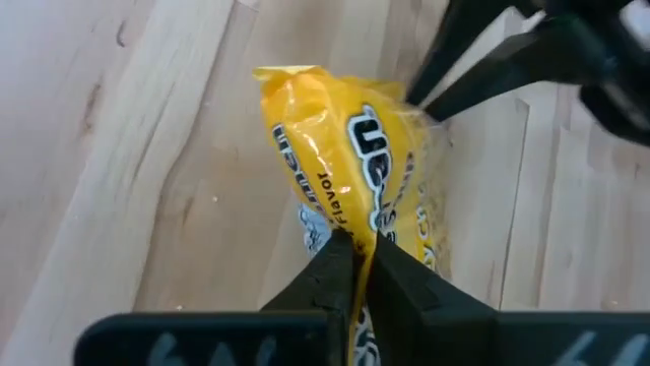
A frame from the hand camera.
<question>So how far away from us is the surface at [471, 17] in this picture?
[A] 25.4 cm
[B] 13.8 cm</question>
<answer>[B]</answer>
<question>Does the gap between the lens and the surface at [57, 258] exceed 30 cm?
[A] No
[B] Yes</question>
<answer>[A]</answer>
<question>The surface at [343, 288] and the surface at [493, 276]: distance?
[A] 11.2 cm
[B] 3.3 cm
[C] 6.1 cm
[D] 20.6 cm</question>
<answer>[D]</answer>
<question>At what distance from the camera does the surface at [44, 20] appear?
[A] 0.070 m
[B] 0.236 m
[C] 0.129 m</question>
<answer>[C]</answer>
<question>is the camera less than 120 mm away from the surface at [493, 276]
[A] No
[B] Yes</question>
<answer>[A]</answer>
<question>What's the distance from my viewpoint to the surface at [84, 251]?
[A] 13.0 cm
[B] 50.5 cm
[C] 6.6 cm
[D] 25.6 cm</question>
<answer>[A]</answer>
